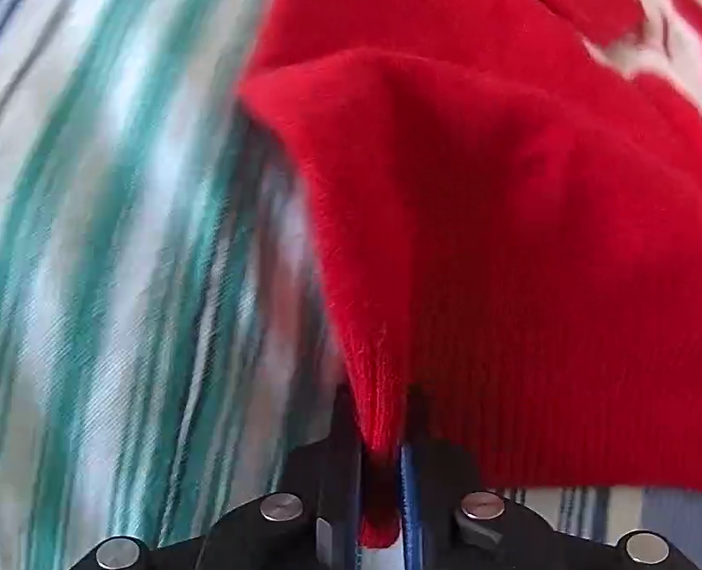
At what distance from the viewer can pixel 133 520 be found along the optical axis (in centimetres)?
7.7

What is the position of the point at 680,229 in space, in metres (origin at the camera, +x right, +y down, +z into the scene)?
(0.079, -0.013, 0.110)

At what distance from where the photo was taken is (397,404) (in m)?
0.089

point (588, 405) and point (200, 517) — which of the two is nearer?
point (200, 517)

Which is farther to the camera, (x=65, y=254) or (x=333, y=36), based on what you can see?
(x=333, y=36)

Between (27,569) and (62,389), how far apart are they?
34 millimetres

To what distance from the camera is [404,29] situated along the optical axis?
12.6cm

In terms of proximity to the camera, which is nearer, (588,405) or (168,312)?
(168,312)

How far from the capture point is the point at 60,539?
72 millimetres

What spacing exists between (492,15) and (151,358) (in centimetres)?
13.2

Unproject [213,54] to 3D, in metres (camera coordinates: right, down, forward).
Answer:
(-0.031, -0.050, 0.106)

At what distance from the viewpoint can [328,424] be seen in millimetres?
94

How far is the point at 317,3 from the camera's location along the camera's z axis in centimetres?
11.8

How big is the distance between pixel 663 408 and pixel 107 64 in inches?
6.13

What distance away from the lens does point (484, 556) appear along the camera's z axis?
0.066 metres

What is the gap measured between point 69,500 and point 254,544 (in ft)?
0.114

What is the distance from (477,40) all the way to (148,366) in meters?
0.118

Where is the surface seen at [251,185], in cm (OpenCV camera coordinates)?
(-1.9, -1.9, 10.1)

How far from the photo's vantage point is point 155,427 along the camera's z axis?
0.083 meters

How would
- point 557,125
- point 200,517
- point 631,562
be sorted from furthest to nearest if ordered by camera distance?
point 557,125 → point 200,517 → point 631,562

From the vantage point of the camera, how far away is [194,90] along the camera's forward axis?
0.335 feet

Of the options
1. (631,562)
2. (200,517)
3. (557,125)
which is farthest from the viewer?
(557,125)

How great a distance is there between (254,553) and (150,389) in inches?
1.33
